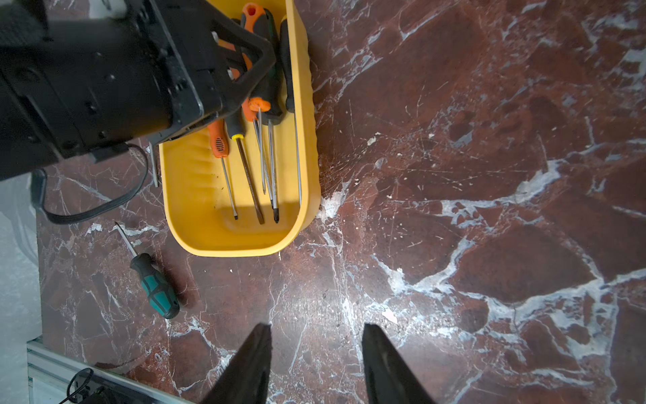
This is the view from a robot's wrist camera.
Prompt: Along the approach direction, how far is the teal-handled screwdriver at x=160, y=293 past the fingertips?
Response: 15.9 cm.

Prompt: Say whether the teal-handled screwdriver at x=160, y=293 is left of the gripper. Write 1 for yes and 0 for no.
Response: 1

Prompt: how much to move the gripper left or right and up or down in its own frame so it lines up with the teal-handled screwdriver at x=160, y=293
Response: Left by 21.1 cm; down by 15.1 cm.

